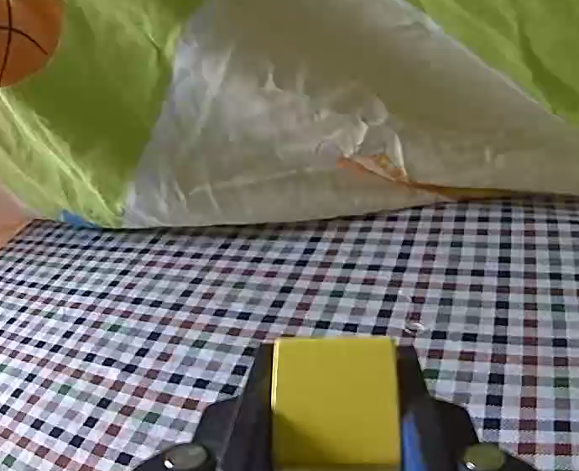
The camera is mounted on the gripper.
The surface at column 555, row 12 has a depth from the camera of 208 mm.
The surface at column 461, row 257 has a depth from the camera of 270 mm.
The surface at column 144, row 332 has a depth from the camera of 261 mm.
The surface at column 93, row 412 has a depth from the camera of 218 mm.
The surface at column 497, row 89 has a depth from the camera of 254 mm.
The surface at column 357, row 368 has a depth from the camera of 95 mm.
